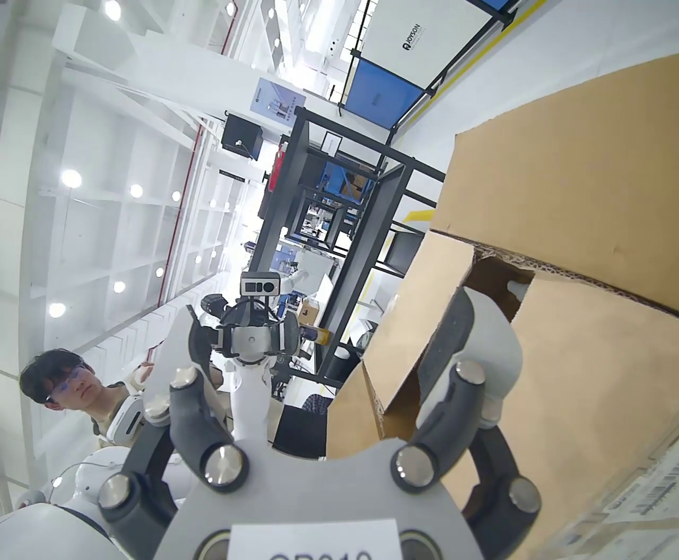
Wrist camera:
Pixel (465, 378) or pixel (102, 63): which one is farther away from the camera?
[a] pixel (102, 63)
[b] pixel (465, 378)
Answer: [a] pixel (102, 63)
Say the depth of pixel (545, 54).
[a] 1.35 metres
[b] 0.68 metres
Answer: [a] 1.35 metres
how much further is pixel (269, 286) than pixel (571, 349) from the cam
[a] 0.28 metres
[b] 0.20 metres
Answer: [a] 0.28 metres
